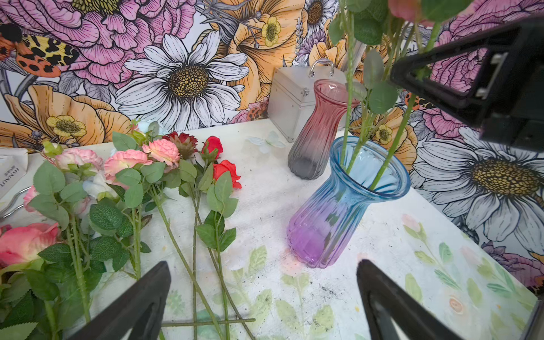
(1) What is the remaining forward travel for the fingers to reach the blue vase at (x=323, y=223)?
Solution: Roughly 16.0 centimeters ahead of the tips.
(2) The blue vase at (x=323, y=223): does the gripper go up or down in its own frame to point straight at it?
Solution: It's down in the gripper's frame.
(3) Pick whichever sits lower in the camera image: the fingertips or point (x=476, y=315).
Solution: Point (x=476, y=315) is lower in the camera image.
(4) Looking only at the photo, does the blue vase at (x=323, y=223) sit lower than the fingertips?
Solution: No.
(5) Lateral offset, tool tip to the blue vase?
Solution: 8.8 centimeters right or so.
